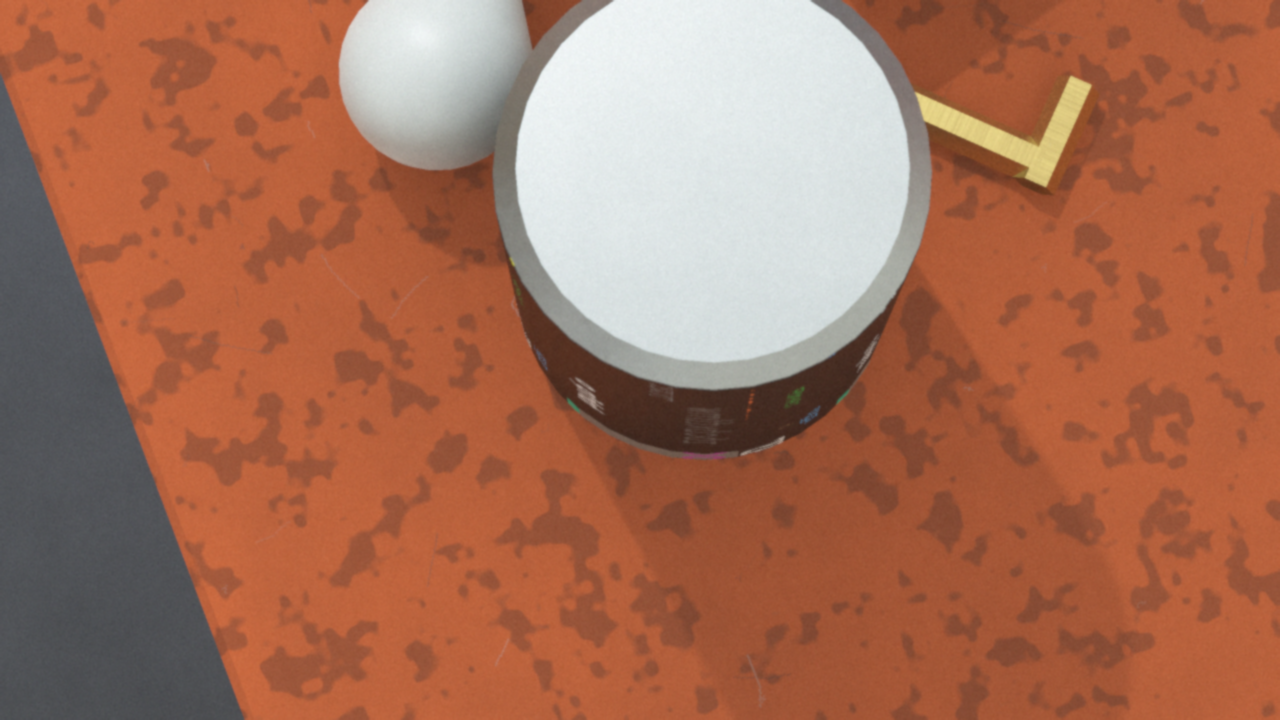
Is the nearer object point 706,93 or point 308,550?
point 706,93

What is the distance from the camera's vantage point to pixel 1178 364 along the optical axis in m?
0.712

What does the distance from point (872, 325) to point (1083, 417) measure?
0.359ft

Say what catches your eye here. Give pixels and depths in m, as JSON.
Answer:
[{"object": "can", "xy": [709, 213], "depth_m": 0.604}]

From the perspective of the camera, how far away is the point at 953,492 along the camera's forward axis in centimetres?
70.8

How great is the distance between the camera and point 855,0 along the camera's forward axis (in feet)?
2.370

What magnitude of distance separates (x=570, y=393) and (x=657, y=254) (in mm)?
87

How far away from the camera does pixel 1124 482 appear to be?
2.324 ft

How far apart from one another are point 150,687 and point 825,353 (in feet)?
3.248

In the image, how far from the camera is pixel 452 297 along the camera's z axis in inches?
28.10

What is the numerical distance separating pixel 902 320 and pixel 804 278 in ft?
0.371

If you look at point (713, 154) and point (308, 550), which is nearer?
point (713, 154)

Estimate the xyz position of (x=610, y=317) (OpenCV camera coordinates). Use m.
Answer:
(-0.005, -0.007, 0.602)

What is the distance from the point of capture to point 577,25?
0.609 meters

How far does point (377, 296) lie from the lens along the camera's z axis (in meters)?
0.714

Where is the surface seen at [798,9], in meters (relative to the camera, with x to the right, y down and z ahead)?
(0.027, -0.059, 0.609)

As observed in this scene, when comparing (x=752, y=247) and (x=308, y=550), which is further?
(x=308, y=550)

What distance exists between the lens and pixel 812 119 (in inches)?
23.88
